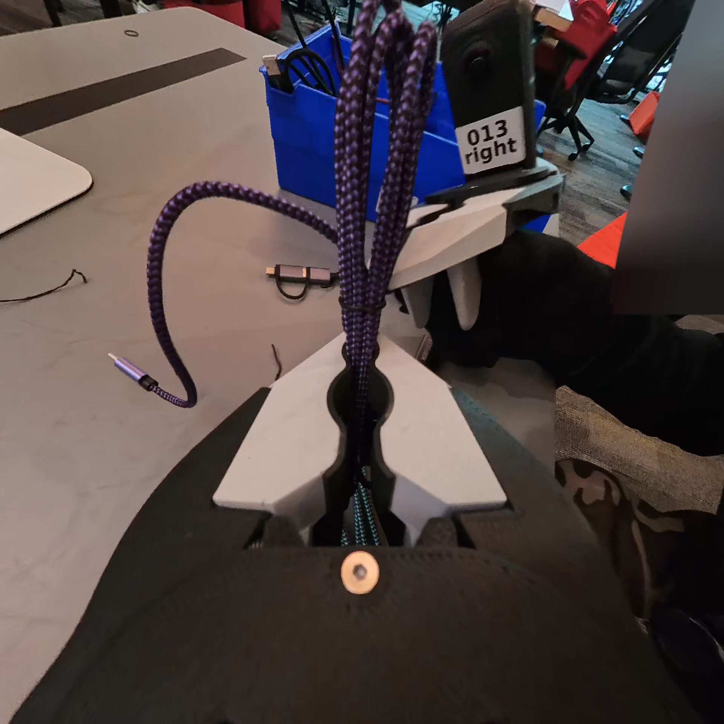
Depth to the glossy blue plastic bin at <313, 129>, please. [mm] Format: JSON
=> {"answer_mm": 280}
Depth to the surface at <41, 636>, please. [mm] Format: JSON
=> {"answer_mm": 138}
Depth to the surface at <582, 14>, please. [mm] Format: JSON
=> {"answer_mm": 1499}
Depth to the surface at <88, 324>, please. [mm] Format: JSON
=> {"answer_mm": 216}
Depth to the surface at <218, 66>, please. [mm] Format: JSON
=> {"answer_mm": 468}
